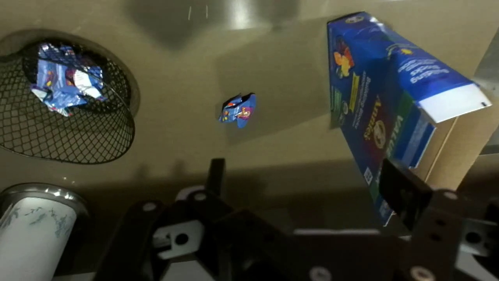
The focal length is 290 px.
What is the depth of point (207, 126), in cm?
54.2
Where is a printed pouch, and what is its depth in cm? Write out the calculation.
Pixel: (237, 111)
Endpoints: (223, 103), (253, 112)
Size in pixels = √((253 − 223)² + (112 − 103)²) = 31 px
Physical size ≈ 5.6 cm
Distance = focal length × physical size ÷ size in pixels = 290 × 5.6 ÷ 31 = 52.4 cm
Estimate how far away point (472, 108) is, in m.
0.250
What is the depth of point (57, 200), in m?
0.612
